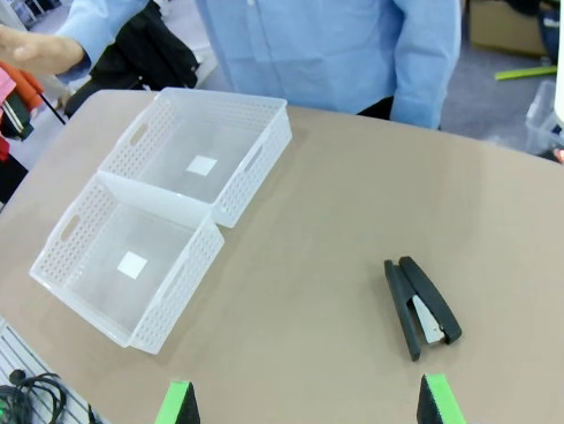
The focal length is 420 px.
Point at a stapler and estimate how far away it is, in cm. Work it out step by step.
Position in the image: (419, 307)
Endpoints: (396, 311), (442, 296)
Span in the image = sqrt((442 - 396)**2 + (311 - 296)**2) = 48 px
True span ~ 5.5 cm
Distance = focal length * true span / span in the image = 420 * 5.5 / 48 = 48.1 cm
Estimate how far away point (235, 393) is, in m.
0.495
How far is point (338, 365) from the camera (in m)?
0.477
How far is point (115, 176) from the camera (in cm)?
63.5
